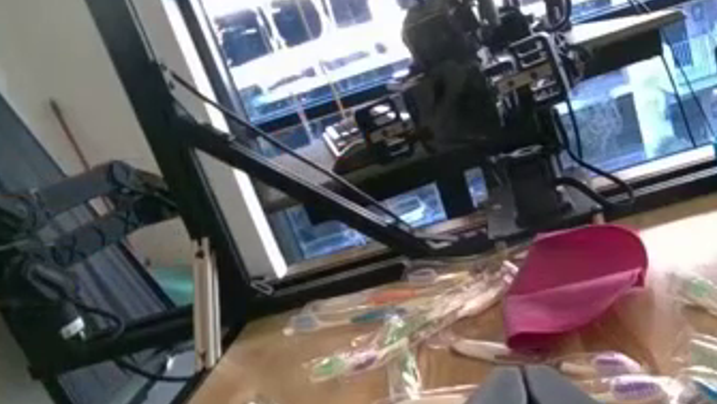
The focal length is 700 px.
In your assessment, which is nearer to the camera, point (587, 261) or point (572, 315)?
point (572, 315)

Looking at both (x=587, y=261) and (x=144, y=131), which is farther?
(x=144, y=131)

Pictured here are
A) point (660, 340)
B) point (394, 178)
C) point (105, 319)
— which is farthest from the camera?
point (394, 178)

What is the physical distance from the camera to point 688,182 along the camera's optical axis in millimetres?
701

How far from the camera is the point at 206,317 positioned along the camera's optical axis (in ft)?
2.46

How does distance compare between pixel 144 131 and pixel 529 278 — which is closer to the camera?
pixel 529 278

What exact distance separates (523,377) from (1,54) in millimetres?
3912

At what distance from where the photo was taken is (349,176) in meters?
1.13

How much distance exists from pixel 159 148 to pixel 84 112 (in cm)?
312.4

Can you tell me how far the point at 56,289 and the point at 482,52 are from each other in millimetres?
580

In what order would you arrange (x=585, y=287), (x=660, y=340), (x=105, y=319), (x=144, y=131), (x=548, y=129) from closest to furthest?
(x=660, y=340)
(x=585, y=287)
(x=548, y=129)
(x=144, y=131)
(x=105, y=319)

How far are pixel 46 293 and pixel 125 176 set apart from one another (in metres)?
0.20

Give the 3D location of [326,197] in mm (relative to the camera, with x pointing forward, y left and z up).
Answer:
(772, 31, 3)

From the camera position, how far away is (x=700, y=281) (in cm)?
49.5

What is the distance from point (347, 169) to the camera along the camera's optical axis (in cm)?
115.4

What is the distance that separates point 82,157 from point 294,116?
1049 millimetres

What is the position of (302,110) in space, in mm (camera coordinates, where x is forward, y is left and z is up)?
(3522, 251, 436)

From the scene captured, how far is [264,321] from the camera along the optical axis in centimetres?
78.0

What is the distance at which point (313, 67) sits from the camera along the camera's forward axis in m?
3.75

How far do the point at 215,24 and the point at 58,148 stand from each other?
988 mm

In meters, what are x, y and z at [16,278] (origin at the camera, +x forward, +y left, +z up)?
(0.847, 0.381, -0.090)

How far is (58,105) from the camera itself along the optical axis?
12.025 feet

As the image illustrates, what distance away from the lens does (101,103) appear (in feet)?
12.03
